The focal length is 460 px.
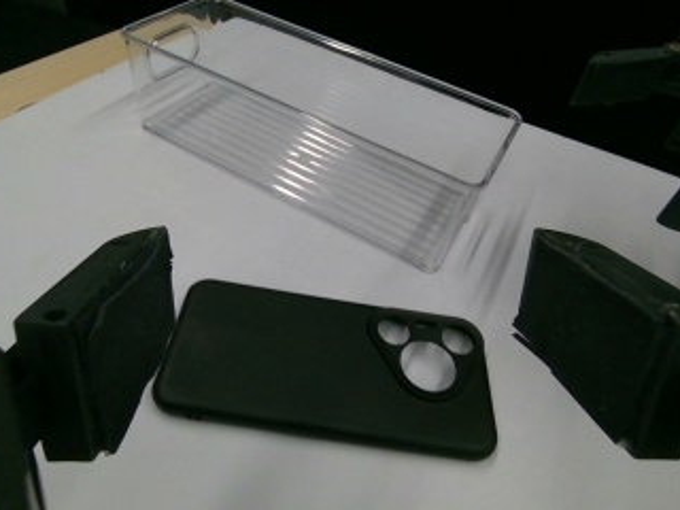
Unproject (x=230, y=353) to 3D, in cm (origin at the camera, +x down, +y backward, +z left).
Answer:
(4.9, -22.8, 5.5)

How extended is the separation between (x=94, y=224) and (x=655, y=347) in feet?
0.967

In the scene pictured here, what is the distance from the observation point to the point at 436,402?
0.228 metres

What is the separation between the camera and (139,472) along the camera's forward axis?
0.195 meters

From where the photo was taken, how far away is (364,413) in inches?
8.64

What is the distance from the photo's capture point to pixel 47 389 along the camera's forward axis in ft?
0.235

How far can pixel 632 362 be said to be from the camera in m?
0.075

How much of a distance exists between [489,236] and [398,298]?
0.311ft

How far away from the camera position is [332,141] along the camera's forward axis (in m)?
0.271

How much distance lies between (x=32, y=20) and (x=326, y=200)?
957 mm

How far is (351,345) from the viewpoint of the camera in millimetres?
243

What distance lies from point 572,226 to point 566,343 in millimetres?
297

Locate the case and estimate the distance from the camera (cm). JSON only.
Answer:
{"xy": [326, 368], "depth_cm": 23.1}

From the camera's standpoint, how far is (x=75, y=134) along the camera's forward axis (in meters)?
0.335

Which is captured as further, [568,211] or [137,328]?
[568,211]

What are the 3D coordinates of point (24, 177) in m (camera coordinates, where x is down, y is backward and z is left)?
(-0.052, -0.299, 0.213)

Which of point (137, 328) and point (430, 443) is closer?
point (137, 328)

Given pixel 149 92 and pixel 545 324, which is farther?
pixel 149 92
